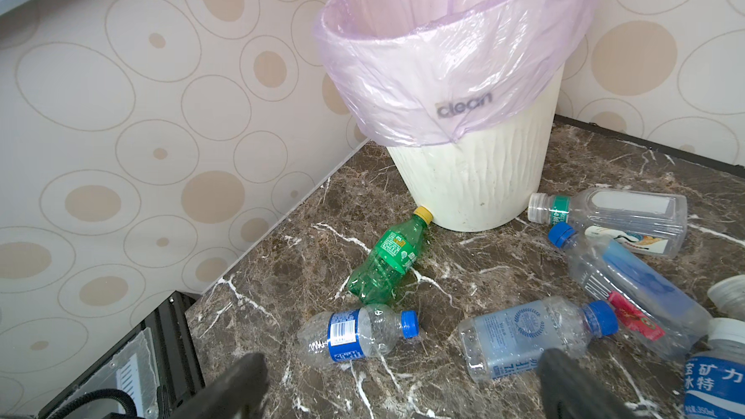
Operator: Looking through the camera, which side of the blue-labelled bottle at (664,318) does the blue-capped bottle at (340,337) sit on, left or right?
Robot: Left
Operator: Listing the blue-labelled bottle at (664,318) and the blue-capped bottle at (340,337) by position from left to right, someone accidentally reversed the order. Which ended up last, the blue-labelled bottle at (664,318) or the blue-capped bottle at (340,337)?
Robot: The blue-capped bottle
